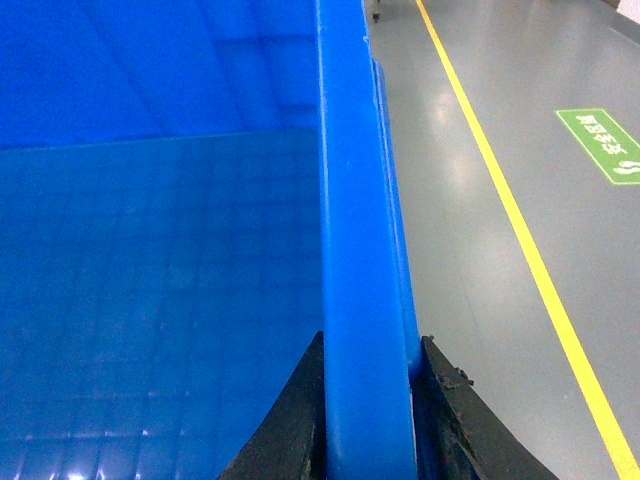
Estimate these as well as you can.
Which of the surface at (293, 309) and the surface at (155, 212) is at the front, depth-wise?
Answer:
The surface at (293, 309)
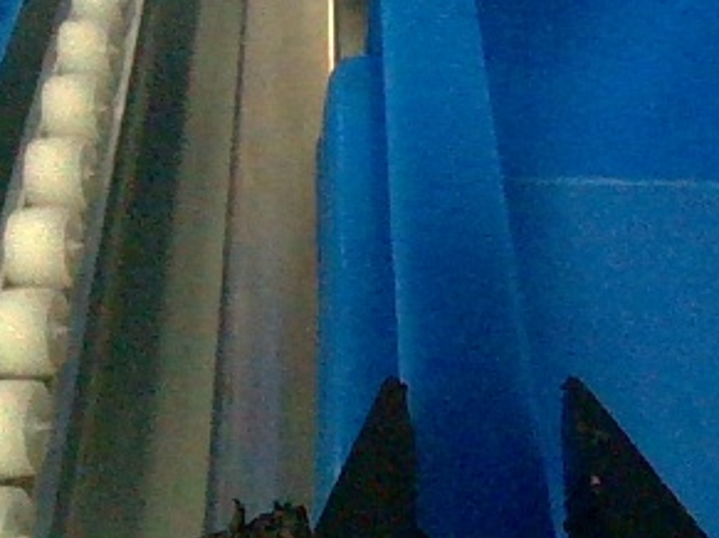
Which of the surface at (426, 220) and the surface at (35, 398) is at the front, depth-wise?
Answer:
The surface at (426, 220)
